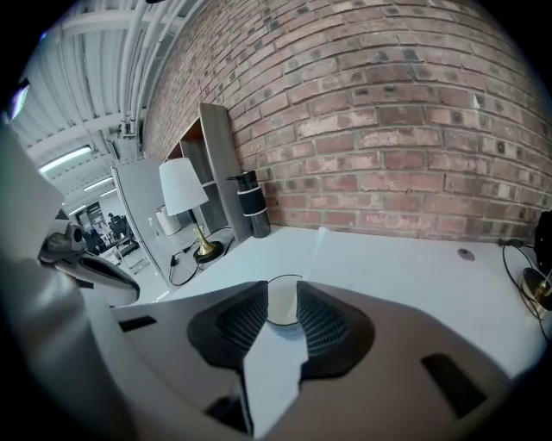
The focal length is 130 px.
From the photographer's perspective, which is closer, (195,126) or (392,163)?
(392,163)

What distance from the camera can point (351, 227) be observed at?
0.40 meters

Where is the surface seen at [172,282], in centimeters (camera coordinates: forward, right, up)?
(35.5, -37.7, -22.1)

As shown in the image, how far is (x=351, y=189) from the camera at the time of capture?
35.2 centimetres

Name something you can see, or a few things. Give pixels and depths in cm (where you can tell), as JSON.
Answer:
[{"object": "cup", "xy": [282, 304]}, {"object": "black flask", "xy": [253, 204], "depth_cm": 44.3}, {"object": "toothbrush", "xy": [316, 245], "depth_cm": 39.4}]

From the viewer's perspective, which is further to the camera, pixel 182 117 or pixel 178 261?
pixel 182 117

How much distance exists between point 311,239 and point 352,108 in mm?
403

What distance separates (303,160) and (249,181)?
0.19 meters

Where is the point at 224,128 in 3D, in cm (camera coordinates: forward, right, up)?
(46.0, -23.5, 38.3)

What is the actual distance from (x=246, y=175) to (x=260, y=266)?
296 mm

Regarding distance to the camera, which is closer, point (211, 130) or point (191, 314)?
point (191, 314)

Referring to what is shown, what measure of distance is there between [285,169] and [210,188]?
0.47m

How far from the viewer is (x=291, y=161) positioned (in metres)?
0.42

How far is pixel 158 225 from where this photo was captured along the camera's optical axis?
82.1 cm

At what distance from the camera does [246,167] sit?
537 millimetres

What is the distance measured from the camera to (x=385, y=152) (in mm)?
261

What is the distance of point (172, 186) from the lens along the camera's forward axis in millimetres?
342

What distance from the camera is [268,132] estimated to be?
16.23 inches
